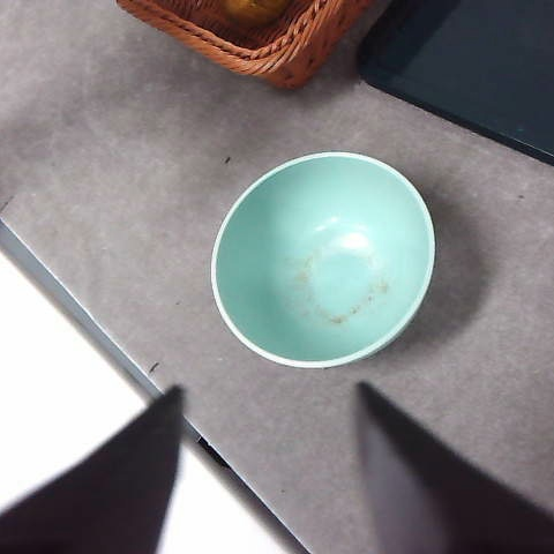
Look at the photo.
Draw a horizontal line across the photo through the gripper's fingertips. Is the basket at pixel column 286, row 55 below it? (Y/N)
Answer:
N
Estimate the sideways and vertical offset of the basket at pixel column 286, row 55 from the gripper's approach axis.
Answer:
1.2 cm right, 8.2 cm up
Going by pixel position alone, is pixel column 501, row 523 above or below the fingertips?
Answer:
below
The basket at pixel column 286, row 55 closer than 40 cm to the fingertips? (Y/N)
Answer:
Y
